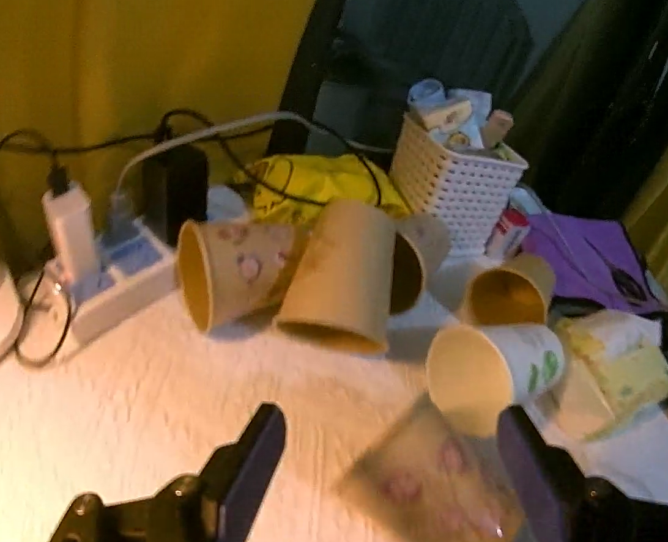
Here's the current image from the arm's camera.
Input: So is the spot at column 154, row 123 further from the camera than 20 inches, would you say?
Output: No.
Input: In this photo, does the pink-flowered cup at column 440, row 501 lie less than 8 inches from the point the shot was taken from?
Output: Yes.
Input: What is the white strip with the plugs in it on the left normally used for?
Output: Powering several electrical devices
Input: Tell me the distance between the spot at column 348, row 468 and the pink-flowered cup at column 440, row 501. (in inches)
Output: About 2.9 inches.
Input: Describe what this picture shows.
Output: Several paper cups lie or stand tipped over on a white-covered table, with a power strip and cables on the left, a filled white basket at the back, and dark gripper fingers at the bottom edge.
